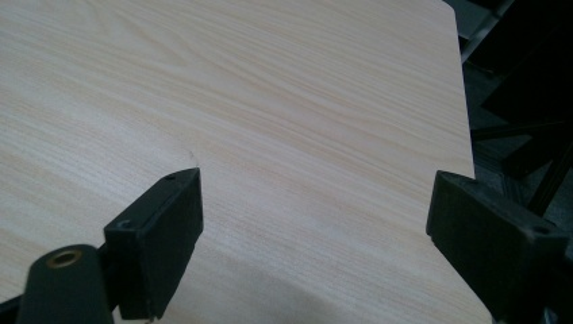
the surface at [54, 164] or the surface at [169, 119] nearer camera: the surface at [54, 164]
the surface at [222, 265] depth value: 5.1in
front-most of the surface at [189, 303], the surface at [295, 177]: the surface at [189, 303]
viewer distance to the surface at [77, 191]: 5.2in
